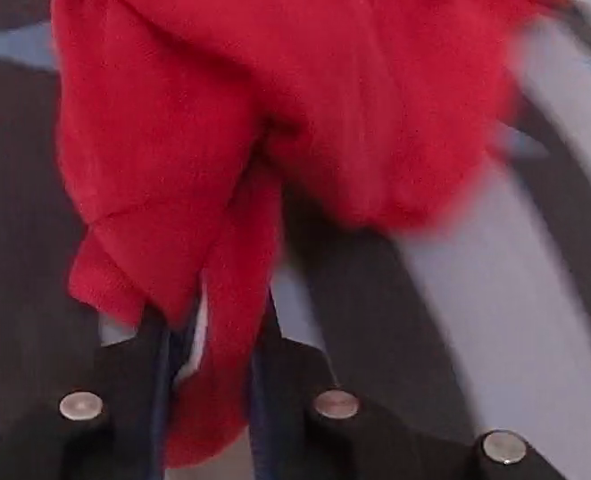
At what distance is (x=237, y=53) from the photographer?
10.9 centimetres

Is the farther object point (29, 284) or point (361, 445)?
point (29, 284)

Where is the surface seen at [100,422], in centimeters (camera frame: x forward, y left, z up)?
(7.7, 2.9, -2.9)

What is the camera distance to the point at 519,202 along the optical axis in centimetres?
20.7

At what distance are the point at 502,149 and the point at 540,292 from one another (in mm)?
65

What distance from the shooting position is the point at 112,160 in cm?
10.8

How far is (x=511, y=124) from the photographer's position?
22.8cm

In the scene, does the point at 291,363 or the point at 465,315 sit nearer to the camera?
the point at 291,363

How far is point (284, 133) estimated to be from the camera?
0.12 m

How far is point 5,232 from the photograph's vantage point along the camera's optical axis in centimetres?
15.4

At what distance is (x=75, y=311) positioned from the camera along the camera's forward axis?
14.8 cm

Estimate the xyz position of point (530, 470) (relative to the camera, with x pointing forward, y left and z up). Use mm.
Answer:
(73, -36, -36)

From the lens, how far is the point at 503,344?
6.89 inches

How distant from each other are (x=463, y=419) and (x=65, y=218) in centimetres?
13.9

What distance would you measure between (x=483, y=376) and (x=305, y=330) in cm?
6.1

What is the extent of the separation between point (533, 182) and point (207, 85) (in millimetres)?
156

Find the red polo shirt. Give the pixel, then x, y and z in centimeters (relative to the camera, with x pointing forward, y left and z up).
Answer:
(295,35), at (11.3, -0.1, 4.4)
